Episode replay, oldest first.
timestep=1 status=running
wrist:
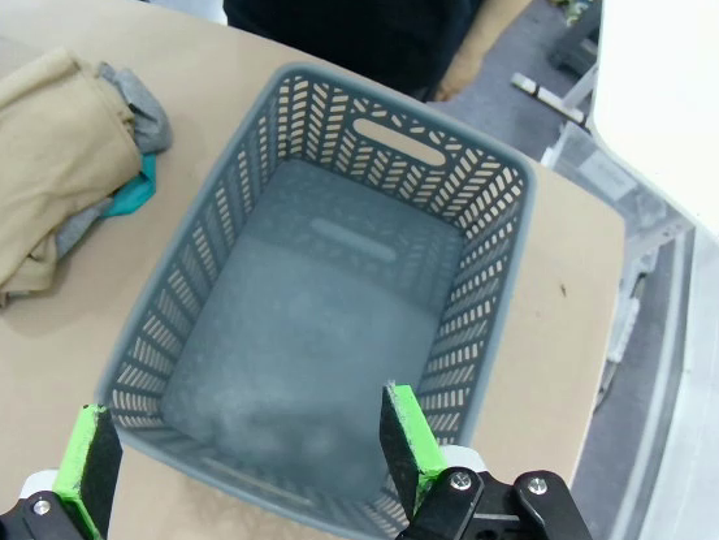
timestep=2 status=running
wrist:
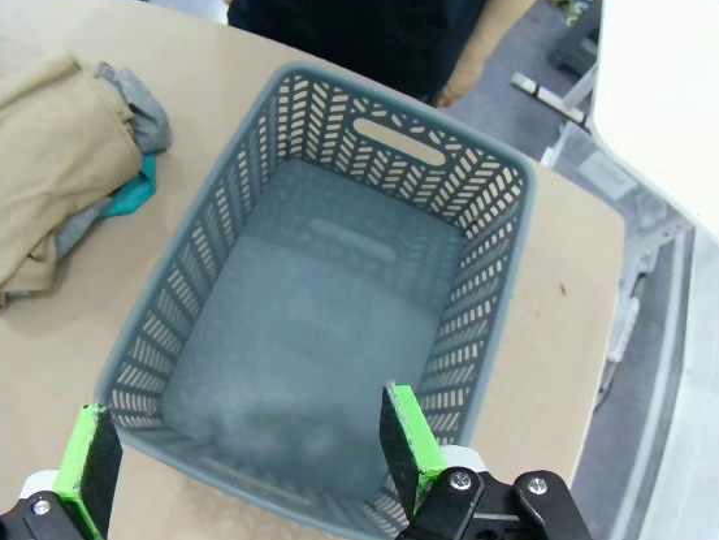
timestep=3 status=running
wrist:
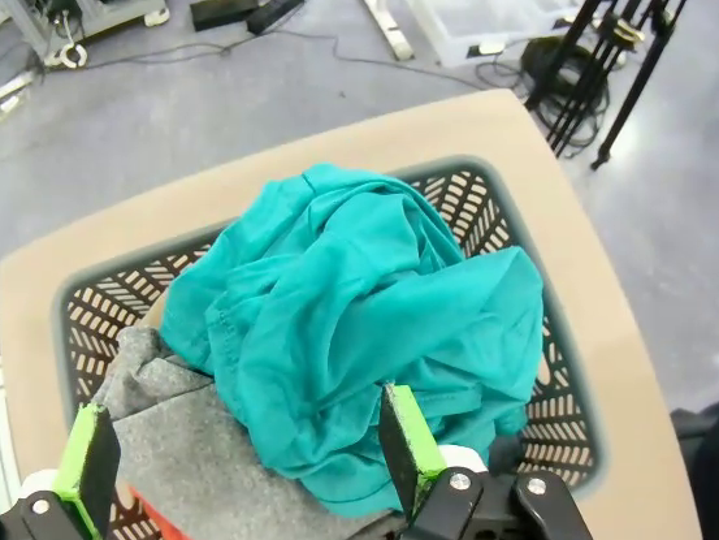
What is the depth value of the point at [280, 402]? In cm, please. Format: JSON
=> {"answer_cm": 17.7}
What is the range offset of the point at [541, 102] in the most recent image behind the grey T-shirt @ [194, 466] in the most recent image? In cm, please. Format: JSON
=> {"answer_cm": 132.2}
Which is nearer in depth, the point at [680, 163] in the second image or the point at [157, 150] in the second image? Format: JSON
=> {"answer": "point at [157, 150] in the second image"}
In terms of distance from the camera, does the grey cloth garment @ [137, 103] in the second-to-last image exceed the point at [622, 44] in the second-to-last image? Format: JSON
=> {"answer": false}
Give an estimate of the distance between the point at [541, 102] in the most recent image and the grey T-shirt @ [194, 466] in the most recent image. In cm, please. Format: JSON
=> {"answer_cm": 165.8}
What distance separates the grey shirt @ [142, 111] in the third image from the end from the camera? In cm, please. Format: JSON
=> {"answer_cm": 38.8}
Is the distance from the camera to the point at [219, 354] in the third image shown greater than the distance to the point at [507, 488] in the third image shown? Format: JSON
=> {"answer": true}
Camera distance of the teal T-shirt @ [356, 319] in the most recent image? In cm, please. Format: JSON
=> {"answer_cm": 17.4}
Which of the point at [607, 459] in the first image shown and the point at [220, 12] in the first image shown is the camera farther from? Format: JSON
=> {"answer": "point at [220, 12] in the first image shown"}
